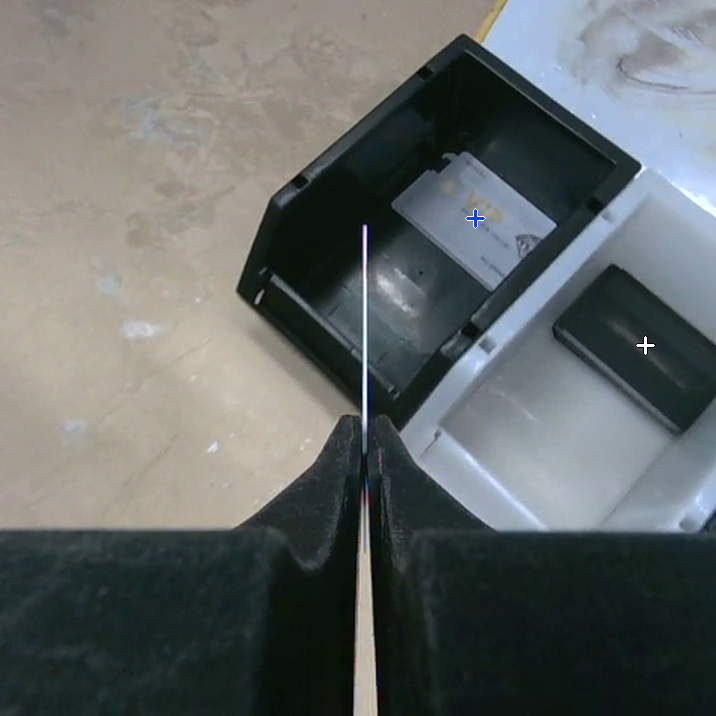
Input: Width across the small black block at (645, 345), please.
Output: Something like 54 millimetres.
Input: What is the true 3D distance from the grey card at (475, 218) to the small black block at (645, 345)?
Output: Roughly 124 millimetres.
